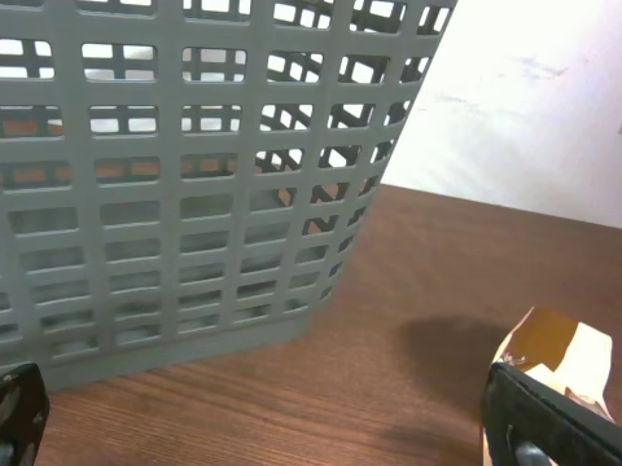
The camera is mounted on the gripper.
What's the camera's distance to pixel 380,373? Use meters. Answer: 0.326 meters or so.
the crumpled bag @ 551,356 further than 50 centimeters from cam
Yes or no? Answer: No
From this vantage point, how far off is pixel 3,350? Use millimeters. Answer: Estimated at 210 millimeters.
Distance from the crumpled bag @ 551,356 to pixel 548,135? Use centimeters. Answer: Just about 35.2 centimeters.
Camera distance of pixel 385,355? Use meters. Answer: The camera is 0.343 meters from pixel 385,355.
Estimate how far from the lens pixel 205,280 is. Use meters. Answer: I'd say 0.244 meters.
